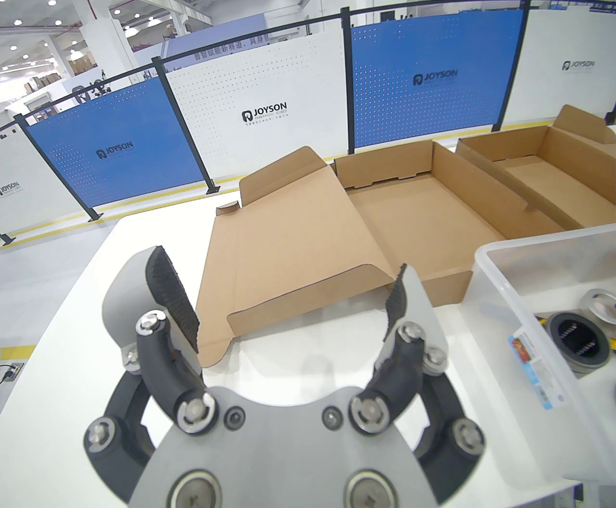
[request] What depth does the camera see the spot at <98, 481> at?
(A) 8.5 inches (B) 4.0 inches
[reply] A
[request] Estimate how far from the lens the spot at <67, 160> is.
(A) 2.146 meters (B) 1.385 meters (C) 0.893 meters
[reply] A
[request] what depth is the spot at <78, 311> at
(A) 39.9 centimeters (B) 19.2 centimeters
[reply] A
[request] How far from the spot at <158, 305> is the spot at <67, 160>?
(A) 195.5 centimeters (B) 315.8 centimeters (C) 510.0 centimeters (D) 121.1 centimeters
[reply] B
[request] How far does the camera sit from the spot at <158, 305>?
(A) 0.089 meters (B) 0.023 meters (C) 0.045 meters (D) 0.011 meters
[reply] A
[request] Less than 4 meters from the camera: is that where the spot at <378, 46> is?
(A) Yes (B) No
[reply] A
